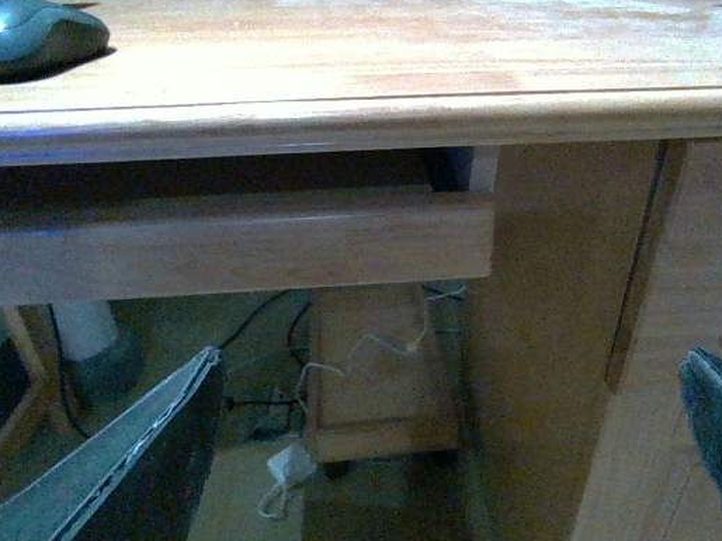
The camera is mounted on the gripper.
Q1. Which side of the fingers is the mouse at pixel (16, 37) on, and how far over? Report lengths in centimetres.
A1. 21.5 to the left

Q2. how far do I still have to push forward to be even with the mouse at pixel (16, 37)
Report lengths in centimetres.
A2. 23.5

